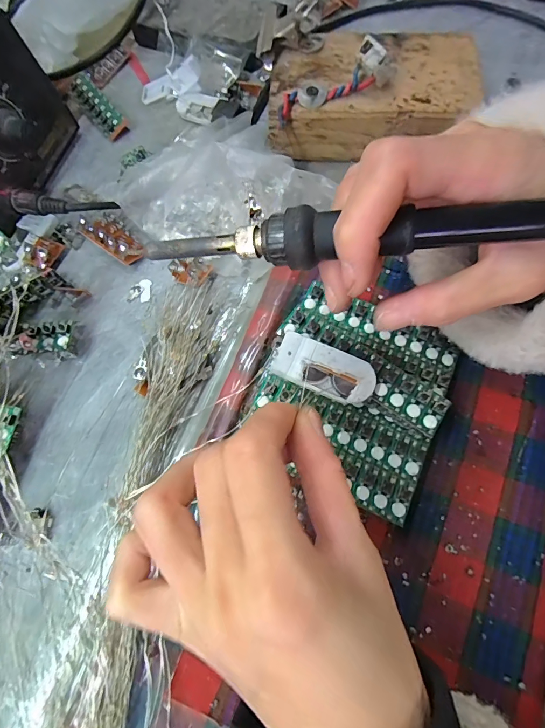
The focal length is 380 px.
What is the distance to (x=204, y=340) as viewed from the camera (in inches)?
9.25

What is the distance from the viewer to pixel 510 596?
0.19 meters

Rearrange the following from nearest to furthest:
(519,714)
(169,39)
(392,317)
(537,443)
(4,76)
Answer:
(392,317), (519,714), (537,443), (4,76), (169,39)

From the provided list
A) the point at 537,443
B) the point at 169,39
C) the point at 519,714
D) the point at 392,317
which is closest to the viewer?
the point at 392,317

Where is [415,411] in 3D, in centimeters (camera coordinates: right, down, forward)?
(7.2, 2.4, 19.4)

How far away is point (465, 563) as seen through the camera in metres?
0.20

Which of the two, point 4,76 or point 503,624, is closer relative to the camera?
point 503,624

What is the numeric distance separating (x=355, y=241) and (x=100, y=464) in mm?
189

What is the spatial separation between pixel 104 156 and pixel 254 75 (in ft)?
0.47

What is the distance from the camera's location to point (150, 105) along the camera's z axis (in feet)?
1.03

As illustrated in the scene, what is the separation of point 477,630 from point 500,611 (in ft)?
0.05

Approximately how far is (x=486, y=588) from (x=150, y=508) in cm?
17.5

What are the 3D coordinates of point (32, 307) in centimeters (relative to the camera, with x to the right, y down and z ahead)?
(-16.2, -3.8, 25.8)

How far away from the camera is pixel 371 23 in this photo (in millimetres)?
347

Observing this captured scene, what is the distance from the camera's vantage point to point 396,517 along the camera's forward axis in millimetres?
192

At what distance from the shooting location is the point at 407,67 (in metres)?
0.27

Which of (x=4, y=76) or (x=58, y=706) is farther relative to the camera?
(x=4, y=76)

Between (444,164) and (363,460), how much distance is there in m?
0.14

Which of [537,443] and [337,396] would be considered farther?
[537,443]

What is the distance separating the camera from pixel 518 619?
0.19m

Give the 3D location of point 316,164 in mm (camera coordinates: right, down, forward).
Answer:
(33, -151, 289)

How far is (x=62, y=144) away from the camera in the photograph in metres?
0.30

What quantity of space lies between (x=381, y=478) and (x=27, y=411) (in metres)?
0.21
